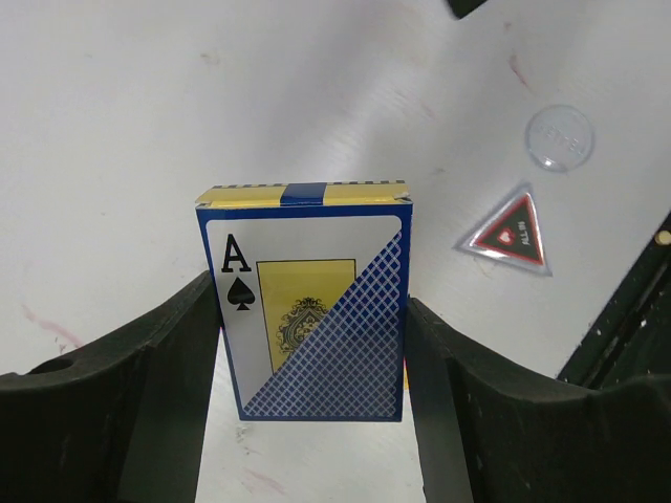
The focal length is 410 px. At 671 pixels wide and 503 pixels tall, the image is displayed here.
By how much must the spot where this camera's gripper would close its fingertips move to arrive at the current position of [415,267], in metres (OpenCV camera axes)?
(0.065, -0.010, 0.160)

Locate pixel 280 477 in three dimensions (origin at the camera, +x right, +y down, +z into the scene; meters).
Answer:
(-0.009, 0.035, 0.065)

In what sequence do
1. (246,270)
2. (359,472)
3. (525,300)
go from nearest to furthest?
(359,472) → (246,270) → (525,300)

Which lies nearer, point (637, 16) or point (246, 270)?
point (246, 270)

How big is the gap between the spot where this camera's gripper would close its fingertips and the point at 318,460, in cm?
20.8

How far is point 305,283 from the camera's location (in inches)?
5.14

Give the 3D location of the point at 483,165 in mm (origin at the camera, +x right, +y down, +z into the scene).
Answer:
(111, -70, 311)

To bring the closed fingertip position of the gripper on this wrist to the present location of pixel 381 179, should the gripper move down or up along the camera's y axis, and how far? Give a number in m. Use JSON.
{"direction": "up", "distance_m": 0.078}

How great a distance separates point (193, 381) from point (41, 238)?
0.921 ft

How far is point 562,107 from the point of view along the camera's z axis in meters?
0.311

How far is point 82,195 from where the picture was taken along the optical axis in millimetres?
312

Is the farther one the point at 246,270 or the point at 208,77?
the point at 208,77

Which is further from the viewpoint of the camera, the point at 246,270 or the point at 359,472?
the point at 246,270

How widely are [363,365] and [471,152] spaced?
0.867 ft

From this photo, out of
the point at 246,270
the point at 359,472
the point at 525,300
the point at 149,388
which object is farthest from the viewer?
the point at 525,300

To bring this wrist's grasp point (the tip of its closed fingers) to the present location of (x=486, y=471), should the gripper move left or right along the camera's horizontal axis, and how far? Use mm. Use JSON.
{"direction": "right", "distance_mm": 17}

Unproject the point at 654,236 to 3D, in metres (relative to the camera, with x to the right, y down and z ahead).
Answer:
(0.242, -0.016, 0.311)

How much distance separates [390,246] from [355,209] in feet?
0.053

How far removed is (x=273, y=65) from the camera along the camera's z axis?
1.028ft

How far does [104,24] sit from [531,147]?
34.2 centimetres

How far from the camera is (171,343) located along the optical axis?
96 mm

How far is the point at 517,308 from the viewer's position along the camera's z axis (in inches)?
12.15

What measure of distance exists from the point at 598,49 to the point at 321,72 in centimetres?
21.4

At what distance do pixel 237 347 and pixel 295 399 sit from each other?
73mm

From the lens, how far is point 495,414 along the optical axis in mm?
33

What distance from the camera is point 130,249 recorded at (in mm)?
311

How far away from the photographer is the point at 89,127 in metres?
0.313
